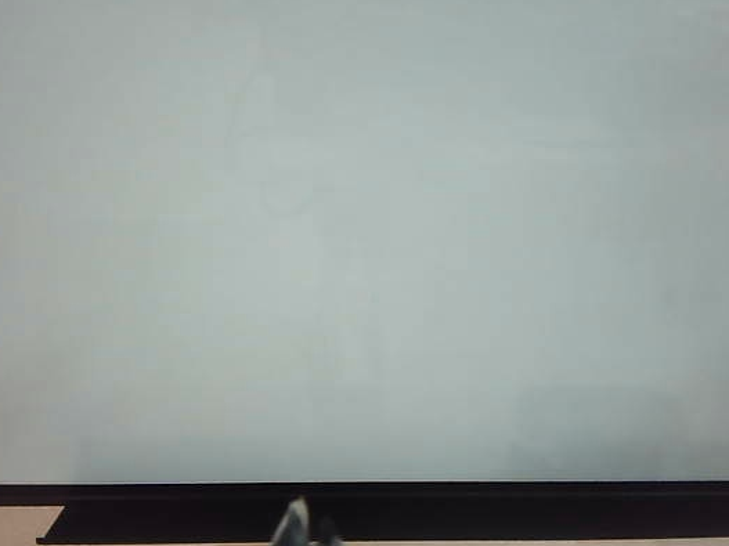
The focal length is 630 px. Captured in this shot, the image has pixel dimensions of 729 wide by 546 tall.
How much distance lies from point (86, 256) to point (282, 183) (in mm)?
171

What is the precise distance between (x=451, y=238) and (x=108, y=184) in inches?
10.71

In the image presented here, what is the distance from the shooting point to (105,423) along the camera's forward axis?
570mm

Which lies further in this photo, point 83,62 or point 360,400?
point 360,400

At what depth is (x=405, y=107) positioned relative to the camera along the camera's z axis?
474mm

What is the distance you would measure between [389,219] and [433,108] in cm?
9.1

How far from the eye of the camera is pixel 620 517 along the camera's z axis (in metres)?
0.563

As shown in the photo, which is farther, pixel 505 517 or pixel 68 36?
pixel 505 517

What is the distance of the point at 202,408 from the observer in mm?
567

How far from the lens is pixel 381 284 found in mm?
526

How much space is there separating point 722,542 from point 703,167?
1.066 feet

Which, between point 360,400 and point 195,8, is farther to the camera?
point 360,400

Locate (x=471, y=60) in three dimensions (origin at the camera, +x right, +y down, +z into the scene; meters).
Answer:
(0.078, -0.155, 0.463)

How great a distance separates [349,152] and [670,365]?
0.344 m

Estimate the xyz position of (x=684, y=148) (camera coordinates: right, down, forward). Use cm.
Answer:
(24.8, -9.6, 49.1)

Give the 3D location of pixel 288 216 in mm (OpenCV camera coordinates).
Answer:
(-61, -45, 502)

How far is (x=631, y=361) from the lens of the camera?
1.835 ft

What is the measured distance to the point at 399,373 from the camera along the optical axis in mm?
559

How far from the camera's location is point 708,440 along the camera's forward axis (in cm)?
59.3

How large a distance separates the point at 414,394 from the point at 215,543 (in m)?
0.214

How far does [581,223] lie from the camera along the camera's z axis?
0.510 m
